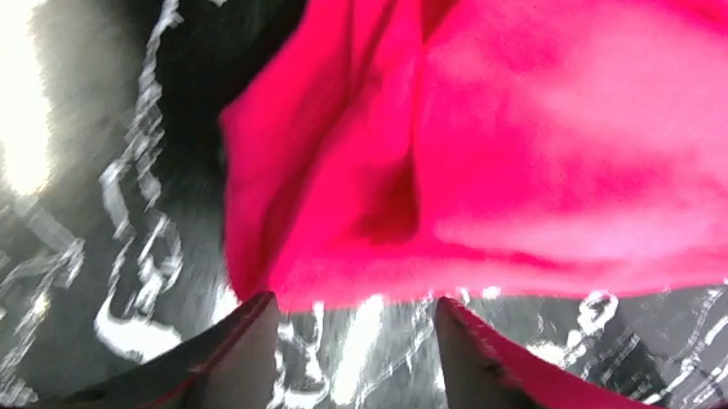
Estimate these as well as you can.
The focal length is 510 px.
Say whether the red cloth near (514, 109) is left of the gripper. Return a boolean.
False
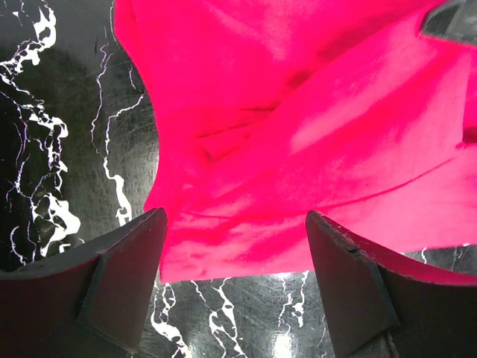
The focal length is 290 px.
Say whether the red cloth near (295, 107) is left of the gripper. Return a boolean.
False
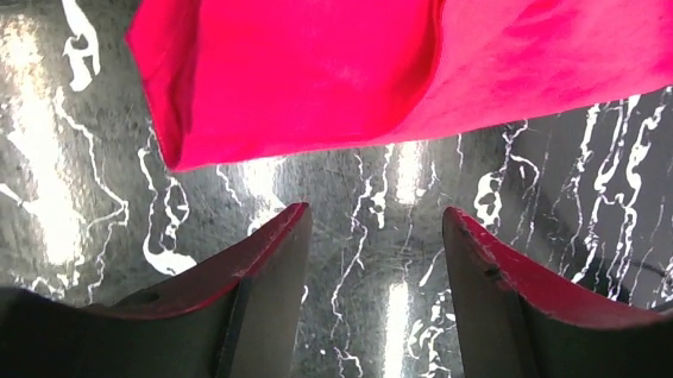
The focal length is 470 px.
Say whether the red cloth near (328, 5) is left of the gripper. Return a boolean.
True
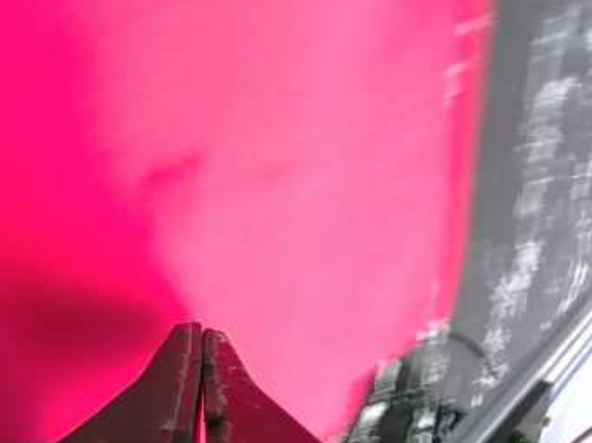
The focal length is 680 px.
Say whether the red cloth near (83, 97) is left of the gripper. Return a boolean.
True
